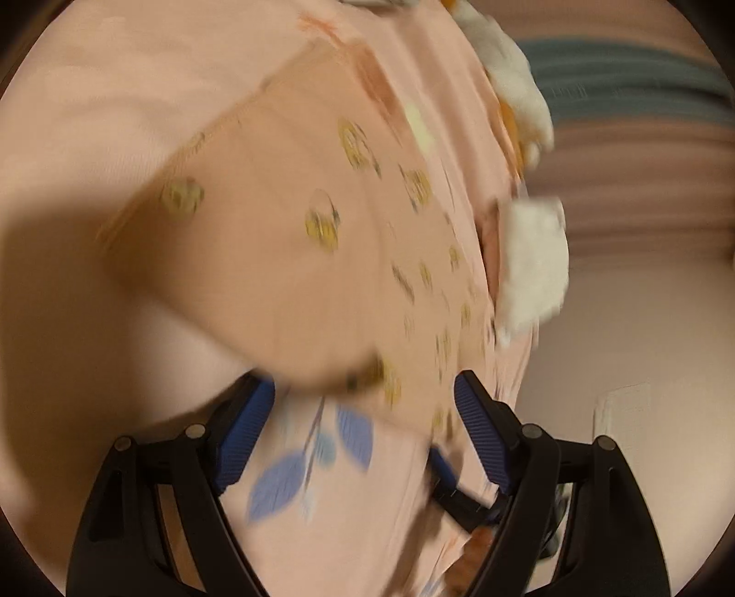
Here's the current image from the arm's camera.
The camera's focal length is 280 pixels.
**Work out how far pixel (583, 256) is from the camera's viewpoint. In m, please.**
1.307

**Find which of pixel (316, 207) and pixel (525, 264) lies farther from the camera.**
pixel (525, 264)

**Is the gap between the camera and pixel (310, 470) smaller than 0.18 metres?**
Yes.

